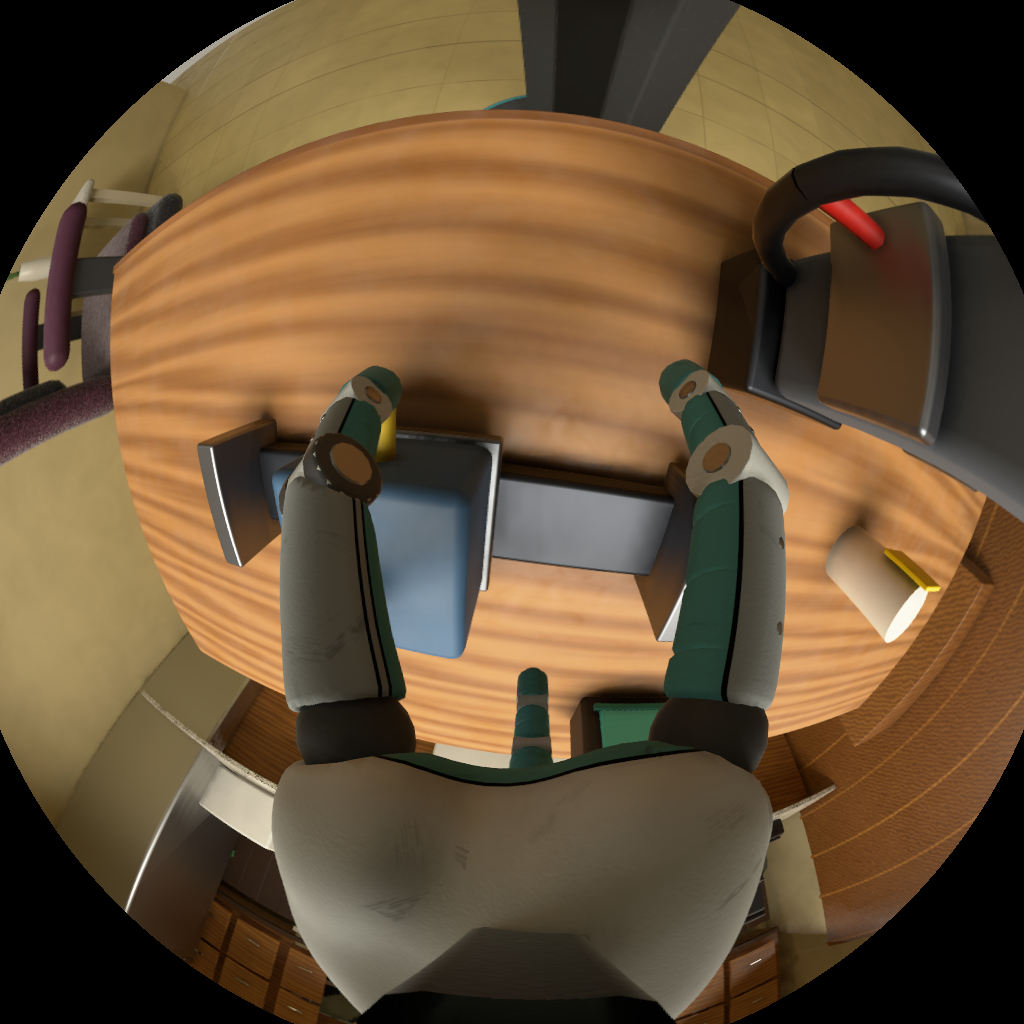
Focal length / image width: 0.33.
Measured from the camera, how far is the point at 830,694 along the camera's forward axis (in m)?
0.390

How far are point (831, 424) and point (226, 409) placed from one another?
0.516m

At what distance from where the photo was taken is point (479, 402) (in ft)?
0.751

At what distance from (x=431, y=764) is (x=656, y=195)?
304 millimetres

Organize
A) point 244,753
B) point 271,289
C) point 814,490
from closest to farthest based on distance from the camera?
point 271,289, point 814,490, point 244,753

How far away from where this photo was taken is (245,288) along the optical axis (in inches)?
7.37

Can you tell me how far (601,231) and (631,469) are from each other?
0.585ft

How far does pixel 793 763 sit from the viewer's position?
4.583 ft

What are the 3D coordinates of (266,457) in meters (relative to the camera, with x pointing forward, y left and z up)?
(0.229, 0.208, 0.046)

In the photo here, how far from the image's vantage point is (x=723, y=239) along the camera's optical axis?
0.504 ft

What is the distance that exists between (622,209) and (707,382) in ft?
0.644

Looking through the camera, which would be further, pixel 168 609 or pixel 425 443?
pixel 168 609

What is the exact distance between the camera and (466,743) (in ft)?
1.490

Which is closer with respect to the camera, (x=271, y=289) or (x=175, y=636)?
(x=271, y=289)

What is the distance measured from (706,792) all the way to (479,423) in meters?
0.237

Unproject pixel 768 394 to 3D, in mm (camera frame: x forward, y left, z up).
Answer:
(151, -153, 70)

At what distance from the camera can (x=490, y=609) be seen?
1.023ft

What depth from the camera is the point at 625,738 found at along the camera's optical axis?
0.301 metres

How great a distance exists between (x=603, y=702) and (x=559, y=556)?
23.9 cm

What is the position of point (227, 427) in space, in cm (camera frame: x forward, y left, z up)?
(24.8, 29.0, 8.6)

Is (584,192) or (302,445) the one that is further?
(302,445)

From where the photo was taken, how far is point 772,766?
143.4cm

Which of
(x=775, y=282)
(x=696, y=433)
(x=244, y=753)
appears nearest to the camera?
(x=696, y=433)
